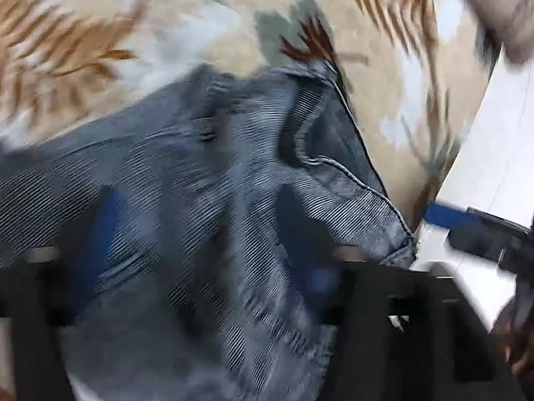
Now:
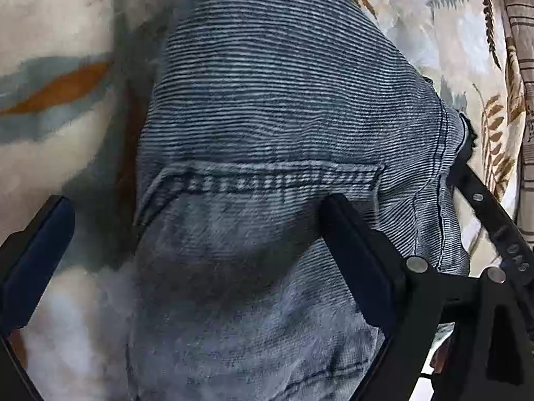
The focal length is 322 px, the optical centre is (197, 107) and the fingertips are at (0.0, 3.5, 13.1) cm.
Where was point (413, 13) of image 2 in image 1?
[169, 9]
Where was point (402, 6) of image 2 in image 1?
[156, 12]
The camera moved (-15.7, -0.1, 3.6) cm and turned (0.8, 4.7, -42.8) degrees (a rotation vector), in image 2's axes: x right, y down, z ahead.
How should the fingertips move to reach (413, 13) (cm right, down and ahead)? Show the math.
Match in image 1: (169, 9)
Lens distortion: too large to triangulate
Depth by eye ~ 21.0 cm
Right of the camera ~ 17.5 cm
Down from the camera ~ -7.5 cm
From the fingertips = (right, down, depth) - fingertips = (17.5, -7.5, 21.0) - (0.0, 3.5, 13.1) = (17.5, -11.0, 7.9) cm
Is that point where the fingertips would close? no
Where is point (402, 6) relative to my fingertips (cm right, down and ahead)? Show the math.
Match in image 1: (156, 12)
Lens distortion: too large to triangulate
Depth by eye ~ 21.1 cm
Right of the camera ~ 16.4 cm
Down from the camera ~ -8.1 cm
From the fingertips = (right, down, depth) - fingertips = (16.4, -8.1, 21.1) - (0.0, 3.5, 13.1) = (16.4, -11.6, 8.0) cm
Is that point where the fingertips would close? no
